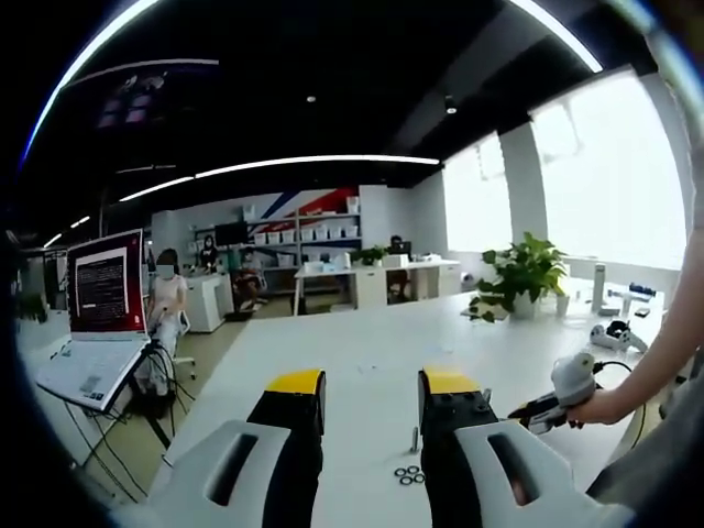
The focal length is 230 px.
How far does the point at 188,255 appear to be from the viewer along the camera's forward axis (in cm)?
390.6

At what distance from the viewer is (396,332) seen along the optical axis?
86.4 centimetres

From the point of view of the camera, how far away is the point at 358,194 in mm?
4669

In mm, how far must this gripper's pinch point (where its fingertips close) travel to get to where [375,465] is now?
300

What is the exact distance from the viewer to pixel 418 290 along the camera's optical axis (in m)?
3.550

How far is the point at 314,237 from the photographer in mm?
4455

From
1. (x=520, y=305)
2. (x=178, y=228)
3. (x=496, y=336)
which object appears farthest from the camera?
(x=178, y=228)

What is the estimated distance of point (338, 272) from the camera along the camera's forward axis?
3.162m

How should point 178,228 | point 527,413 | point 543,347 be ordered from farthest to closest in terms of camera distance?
point 178,228 > point 543,347 > point 527,413

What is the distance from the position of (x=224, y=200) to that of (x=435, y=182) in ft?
14.625

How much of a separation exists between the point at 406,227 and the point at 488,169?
2.296m

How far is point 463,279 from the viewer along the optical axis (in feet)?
12.190

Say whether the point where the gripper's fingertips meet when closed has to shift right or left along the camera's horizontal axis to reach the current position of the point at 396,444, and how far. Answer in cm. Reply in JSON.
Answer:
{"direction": "right", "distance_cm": 5.4}

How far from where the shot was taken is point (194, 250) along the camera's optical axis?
155.59 inches

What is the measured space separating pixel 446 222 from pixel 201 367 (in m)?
4.498

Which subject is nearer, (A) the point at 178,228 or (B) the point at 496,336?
(B) the point at 496,336

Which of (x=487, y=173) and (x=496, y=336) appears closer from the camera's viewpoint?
(x=496, y=336)

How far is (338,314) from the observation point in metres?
1.152

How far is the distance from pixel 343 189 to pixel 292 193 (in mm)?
1070

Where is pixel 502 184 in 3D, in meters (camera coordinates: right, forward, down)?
(1.969, 2.818, -1.224)

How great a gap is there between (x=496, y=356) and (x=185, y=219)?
221.07 inches

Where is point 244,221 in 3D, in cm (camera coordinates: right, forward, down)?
(-235.2, 396.7, -89.5)

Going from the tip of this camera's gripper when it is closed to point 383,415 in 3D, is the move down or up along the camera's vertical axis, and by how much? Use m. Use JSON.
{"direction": "down", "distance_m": 0.248}

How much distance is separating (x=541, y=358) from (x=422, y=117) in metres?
3.564

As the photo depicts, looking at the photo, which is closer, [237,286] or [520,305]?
[520,305]

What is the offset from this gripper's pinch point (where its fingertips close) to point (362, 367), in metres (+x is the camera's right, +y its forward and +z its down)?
(-0.011, 0.489, 0.230)

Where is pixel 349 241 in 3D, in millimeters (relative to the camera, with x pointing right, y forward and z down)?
(-359, 4652, -538)
